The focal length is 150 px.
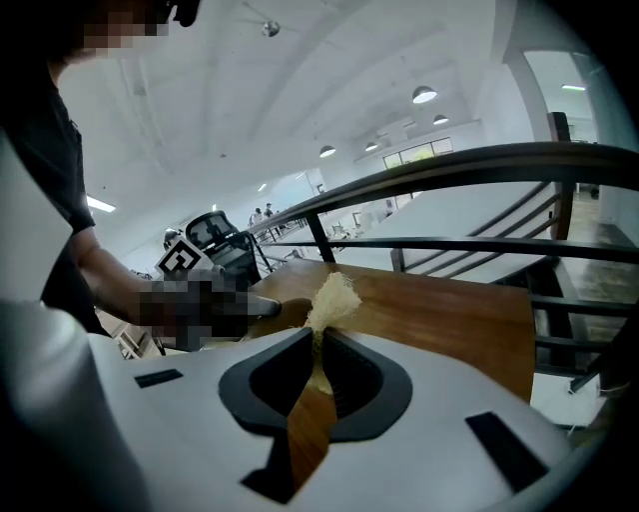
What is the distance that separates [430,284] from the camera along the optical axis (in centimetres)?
32.8

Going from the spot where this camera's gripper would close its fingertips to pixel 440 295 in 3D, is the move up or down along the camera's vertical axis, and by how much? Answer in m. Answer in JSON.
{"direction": "down", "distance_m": 0.042}

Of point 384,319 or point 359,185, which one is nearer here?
point 384,319

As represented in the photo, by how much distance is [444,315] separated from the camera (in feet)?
0.794

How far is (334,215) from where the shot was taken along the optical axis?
6.362 m

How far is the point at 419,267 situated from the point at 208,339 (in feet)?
7.827

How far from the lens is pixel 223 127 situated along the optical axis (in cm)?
261.4

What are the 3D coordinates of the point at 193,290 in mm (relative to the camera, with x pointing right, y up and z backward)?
(-162, -47, -160)

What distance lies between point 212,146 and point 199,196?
1.468 m

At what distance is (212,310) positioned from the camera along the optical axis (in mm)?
175

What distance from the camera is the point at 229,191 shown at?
162.47 inches

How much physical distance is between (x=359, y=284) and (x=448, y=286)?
24.7 cm

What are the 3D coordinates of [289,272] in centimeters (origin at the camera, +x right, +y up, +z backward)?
(-15.0, -9.3, -76.9)

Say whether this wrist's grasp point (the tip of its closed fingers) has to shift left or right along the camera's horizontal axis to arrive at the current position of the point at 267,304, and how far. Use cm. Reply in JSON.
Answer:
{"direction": "left", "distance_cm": 6.8}

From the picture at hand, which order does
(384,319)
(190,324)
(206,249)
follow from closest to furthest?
(190,324) → (384,319) → (206,249)

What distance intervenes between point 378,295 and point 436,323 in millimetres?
162

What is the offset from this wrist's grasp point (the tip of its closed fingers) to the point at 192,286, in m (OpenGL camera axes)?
(-0.156, 0.012, -0.053)

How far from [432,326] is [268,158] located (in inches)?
217.15

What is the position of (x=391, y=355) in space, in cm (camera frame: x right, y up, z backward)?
(3.7, -5.1, -6.3)

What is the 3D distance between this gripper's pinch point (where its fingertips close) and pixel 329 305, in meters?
0.022

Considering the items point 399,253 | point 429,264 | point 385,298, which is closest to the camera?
point 385,298

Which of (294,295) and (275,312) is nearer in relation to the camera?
(275,312)

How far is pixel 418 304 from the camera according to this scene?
0.298 metres

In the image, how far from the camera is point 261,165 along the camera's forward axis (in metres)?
4.275

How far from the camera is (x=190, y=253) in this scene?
178 millimetres

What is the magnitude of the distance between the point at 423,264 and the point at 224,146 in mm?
5418

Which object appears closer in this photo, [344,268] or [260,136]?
[344,268]
